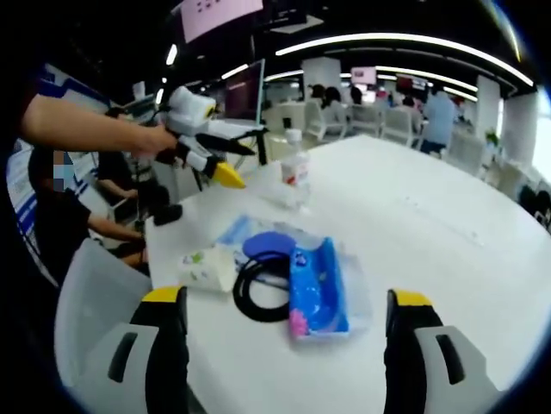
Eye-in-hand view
What's the camera depth reading for the blue pack seen at <317, 289>? (Unit: cm)
Answer: 22.0 centimeters
Report the depth value at the spot at pixel <254, 187>. (Unit: cm)
Answer: 53.2 centimeters
Which sits closer to the camera, the spot at pixel <343, 128> or the small printed cup seen at <207, 266>, in this frame?
Answer: The small printed cup seen at <207, 266>
